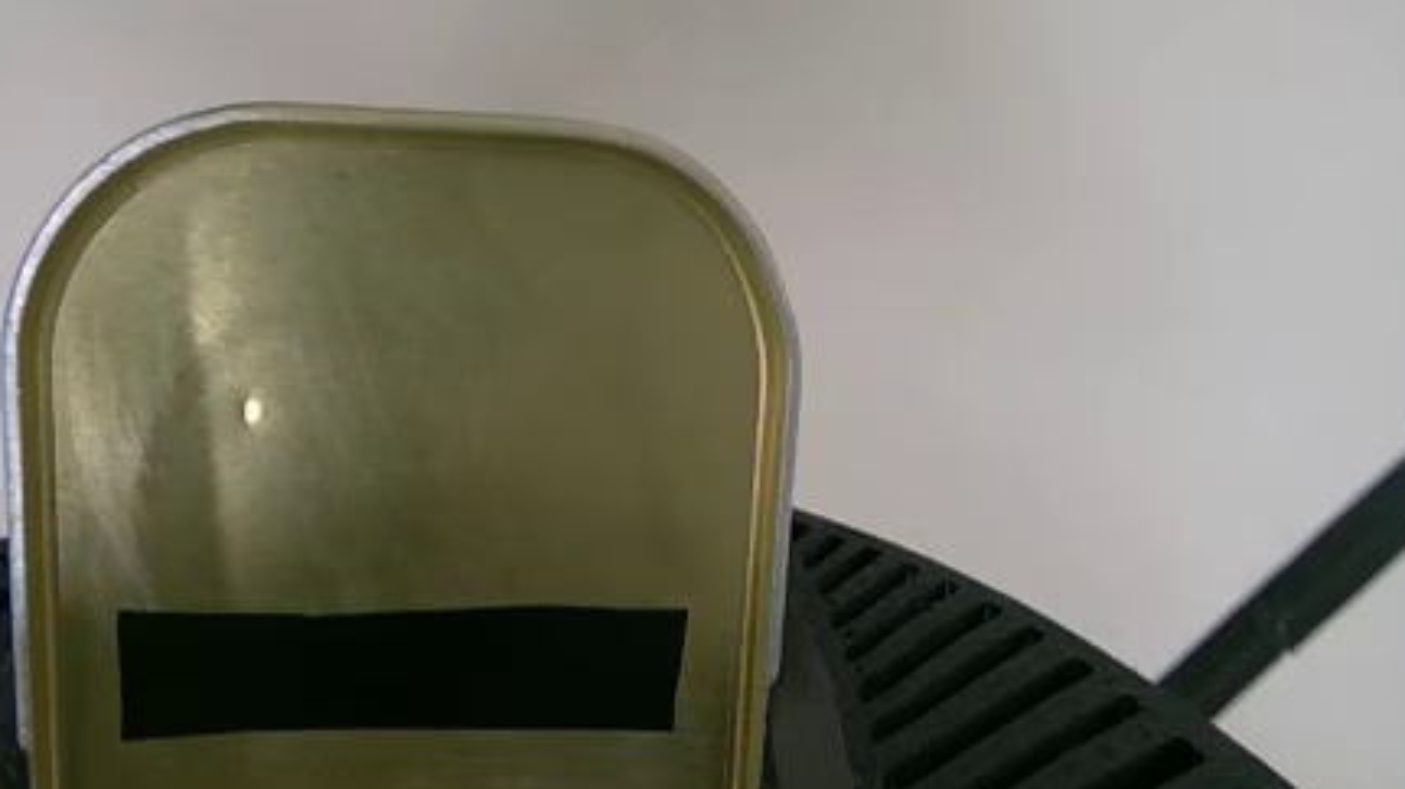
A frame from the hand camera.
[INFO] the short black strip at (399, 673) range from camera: 0.094 m
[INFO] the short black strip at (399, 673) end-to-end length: 0.041 m
